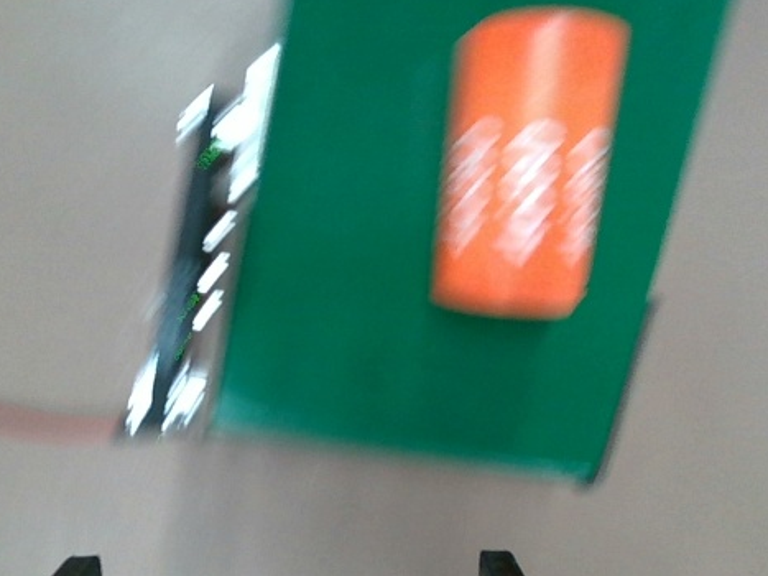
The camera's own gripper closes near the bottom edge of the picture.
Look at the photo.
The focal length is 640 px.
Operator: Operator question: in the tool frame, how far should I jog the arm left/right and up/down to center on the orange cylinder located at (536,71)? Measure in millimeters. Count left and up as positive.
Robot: (-70, 136)
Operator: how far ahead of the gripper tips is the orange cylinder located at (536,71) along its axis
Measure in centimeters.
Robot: 4
